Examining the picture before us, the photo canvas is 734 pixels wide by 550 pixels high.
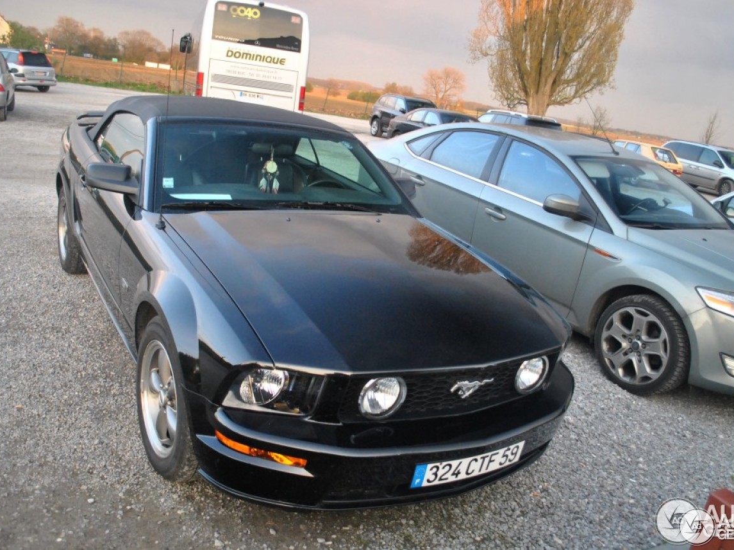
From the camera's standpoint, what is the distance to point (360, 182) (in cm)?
400

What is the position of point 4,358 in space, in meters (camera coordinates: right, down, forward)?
(-2.02, 0.47, 3.61)

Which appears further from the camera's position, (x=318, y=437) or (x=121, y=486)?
(x=121, y=486)

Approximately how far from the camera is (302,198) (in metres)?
3.61

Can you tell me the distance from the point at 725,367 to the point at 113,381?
350 centimetres

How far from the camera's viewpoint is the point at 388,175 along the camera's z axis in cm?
412

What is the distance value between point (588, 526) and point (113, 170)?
2.81m

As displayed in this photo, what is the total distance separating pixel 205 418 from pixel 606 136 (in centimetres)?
446

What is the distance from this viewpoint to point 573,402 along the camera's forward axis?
13.0ft

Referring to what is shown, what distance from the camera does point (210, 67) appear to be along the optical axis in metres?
13.0

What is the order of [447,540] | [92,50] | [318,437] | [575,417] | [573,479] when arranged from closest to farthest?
[318,437]
[447,540]
[573,479]
[575,417]
[92,50]

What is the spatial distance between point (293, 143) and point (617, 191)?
250 cm

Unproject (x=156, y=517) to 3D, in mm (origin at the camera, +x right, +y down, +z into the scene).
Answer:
(-814, 937, 2499)

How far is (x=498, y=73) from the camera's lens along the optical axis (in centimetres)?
3705

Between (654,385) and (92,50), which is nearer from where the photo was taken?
(654,385)

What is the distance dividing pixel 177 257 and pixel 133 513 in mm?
1029

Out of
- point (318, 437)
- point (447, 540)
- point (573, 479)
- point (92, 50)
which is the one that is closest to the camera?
point (318, 437)

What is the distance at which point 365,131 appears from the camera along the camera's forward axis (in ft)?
86.8

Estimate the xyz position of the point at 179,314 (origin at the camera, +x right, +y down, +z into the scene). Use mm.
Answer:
(-718, 149, 2476)

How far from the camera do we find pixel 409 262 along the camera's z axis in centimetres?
302

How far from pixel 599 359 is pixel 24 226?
5.30 metres

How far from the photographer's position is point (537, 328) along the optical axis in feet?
9.04

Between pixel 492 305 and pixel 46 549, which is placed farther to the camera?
pixel 492 305
